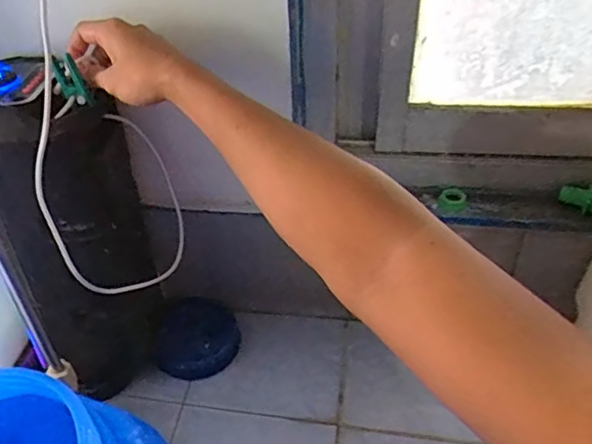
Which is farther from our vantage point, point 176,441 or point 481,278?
point 176,441

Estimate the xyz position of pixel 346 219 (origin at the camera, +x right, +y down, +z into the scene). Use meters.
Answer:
(0.034, -0.002, 0.382)

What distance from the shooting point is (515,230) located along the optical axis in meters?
0.672

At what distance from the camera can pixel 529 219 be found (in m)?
0.672

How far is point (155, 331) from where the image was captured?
2.330ft

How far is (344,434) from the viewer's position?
0.684 metres

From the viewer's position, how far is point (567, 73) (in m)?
0.617

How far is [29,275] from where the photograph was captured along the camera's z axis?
1.952 feet

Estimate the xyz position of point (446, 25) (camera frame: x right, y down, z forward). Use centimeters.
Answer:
(15.3, -20.1, 59.1)

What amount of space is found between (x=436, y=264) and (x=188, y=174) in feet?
1.411

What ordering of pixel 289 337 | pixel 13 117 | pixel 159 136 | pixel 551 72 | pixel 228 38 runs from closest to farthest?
pixel 13 117 < pixel 228 38 < pixel 551 72 < pixel 159 136 < pixel 289 337

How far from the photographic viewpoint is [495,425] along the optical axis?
28.1 centimetres

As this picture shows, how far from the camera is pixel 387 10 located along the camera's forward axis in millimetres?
602

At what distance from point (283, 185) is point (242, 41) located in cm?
21.2

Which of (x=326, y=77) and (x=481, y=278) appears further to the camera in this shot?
(x=326, y=77)

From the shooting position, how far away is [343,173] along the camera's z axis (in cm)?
39.6

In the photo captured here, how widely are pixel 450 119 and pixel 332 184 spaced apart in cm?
32.4

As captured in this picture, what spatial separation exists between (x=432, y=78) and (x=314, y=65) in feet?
0.430

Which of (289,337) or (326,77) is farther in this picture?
(289,337)

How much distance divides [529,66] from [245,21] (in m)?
0.300

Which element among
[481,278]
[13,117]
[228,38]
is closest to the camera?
[481,278]

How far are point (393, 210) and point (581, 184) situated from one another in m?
0.422

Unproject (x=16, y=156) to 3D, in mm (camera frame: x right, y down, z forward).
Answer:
(-262, -62, 517)
